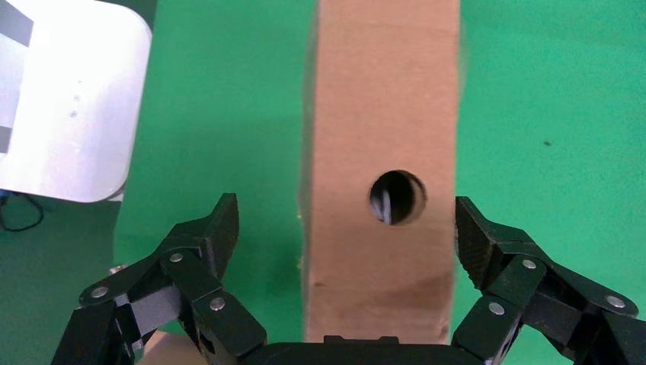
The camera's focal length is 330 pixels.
In camera coordinates, the point at x=214, y=80 has a depth of 351 millimeters.
Measured point to point, the point at x=214, y=80 and the point at x=231, y=168 are 96 millimeters apart.
From where the picture was taken, the point at x=231, y=168 is about 347 millimeters away.
In camera coordinates, the point at x=512, y=141 has a depth of 357 millimeters.
Along the camera's viewing axis, the point at x=530, y=21 is 362 millimeters out.
The range from the camera to the point at x=625, y=24 is 360 millimeters.
